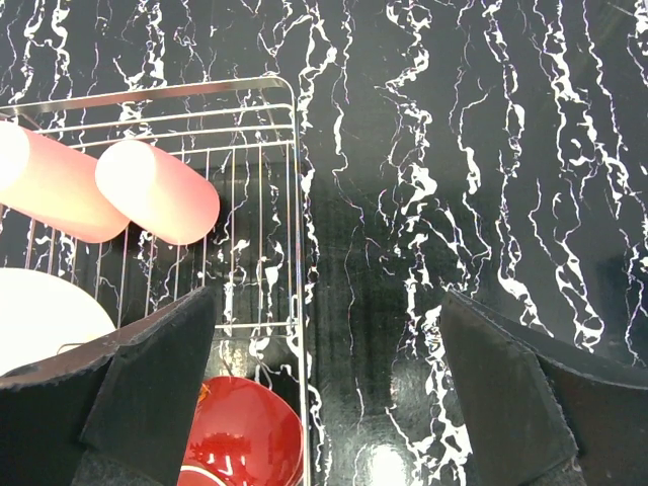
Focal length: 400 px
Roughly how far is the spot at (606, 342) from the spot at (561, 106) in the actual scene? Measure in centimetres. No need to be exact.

Around 25 cm, point to point.

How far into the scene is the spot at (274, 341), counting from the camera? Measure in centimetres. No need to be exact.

The depth is 41 cm.

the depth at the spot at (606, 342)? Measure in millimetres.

About 368 mm.

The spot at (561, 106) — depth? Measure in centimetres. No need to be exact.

I'd estimate 42 cm.

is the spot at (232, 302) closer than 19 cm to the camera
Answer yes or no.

No.

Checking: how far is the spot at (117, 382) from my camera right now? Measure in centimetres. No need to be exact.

Roughly 8 cm from the viewpoint.

